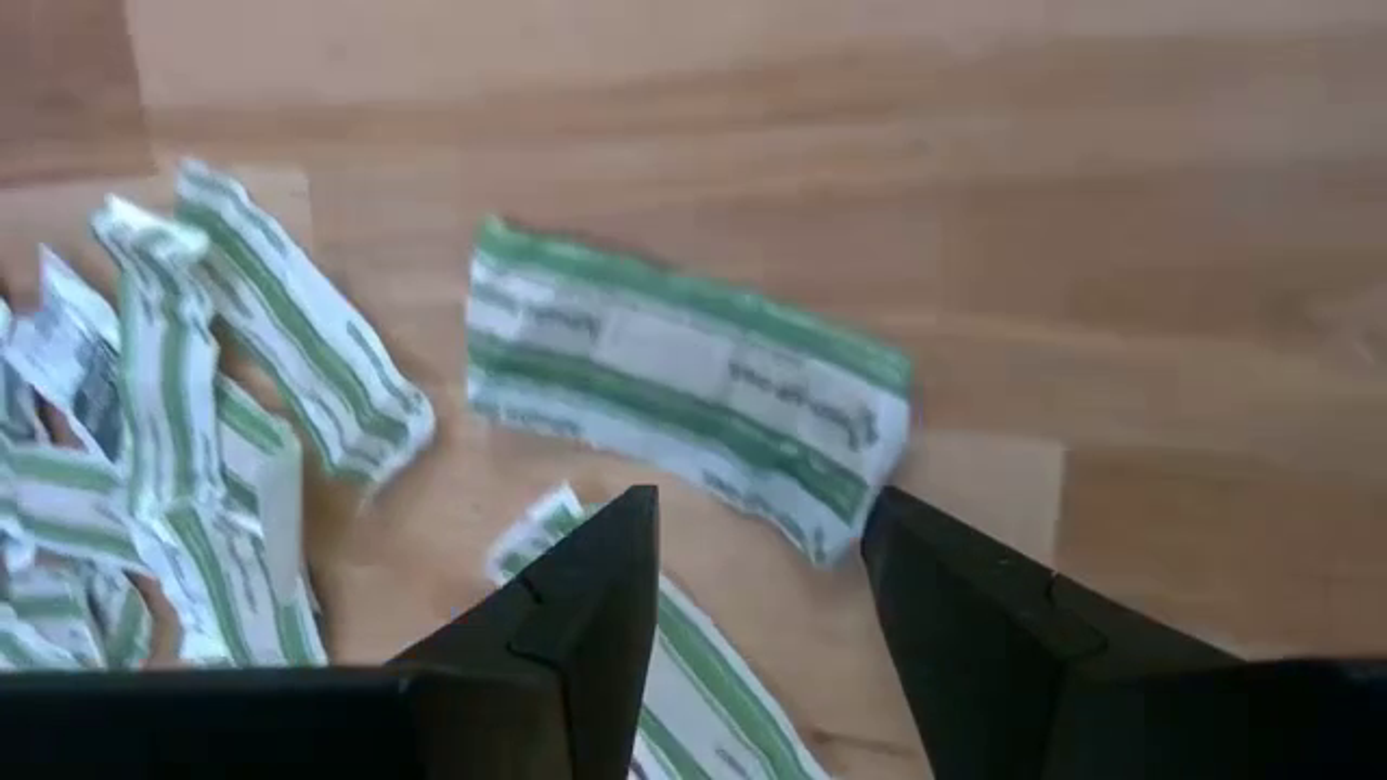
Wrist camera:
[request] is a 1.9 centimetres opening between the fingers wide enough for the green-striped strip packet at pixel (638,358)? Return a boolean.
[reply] false
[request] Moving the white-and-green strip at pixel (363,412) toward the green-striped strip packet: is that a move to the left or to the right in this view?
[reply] right
